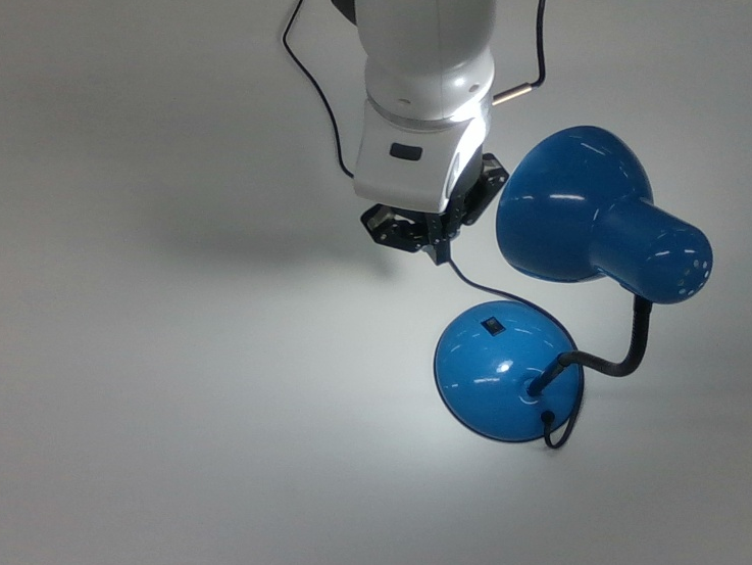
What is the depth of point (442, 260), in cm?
80.3
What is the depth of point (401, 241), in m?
0.748
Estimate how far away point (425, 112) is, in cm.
59.1
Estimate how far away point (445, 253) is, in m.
0.799
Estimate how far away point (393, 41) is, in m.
0.544
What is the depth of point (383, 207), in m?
0.725
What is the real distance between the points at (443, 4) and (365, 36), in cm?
6.2
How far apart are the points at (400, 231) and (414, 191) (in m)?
0.148
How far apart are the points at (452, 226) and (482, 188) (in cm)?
4.0
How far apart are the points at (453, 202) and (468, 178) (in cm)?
5.0
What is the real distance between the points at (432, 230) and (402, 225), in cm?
3.2
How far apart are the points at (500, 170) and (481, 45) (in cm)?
19.6
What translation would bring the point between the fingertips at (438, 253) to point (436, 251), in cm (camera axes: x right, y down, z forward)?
-0.4, -0.1, -2.2
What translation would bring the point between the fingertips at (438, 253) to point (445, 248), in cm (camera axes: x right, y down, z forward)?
0.4, -0.4, -2.3
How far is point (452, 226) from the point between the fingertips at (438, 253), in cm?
5.6
